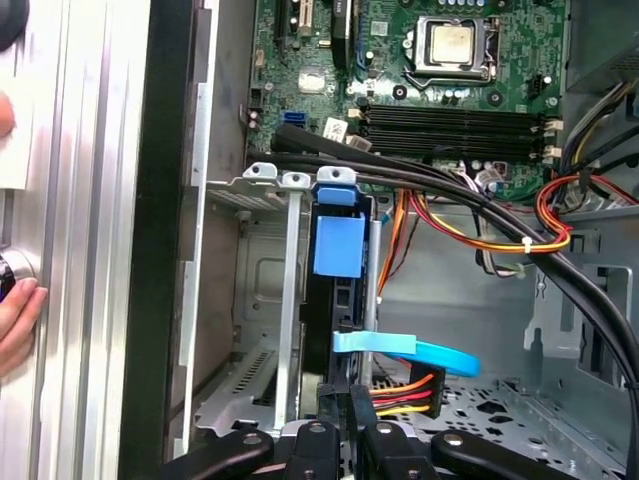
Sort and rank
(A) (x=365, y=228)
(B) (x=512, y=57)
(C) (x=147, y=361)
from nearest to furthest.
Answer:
(C) (x=147, y=361)
(A) (x=365, y=228)
(B) (x=512, y=57)

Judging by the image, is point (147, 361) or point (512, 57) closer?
point (147, 361)

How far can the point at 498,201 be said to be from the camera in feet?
1.003

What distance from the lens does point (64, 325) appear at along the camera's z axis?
1.118 feet

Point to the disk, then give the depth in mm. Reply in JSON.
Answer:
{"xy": [336, 246], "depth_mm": 172}

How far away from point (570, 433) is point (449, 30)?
293 millimetres

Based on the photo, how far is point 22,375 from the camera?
34.2 centimetres

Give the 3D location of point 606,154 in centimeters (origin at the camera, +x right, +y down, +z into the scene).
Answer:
(22.8, -7.2, 31.0)

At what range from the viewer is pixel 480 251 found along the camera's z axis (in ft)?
0.861

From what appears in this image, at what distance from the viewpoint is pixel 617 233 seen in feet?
0.772

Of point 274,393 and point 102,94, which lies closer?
point 274,393

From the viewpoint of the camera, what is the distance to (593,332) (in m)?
0.298

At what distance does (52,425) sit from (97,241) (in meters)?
0.165

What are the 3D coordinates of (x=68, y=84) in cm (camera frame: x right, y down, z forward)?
(-22.1, -14.1, 34.3)

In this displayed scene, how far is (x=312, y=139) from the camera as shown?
0.249m

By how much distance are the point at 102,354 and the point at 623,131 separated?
0.469 meters

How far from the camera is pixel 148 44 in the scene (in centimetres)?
16.0

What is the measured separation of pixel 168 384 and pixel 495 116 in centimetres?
28.9
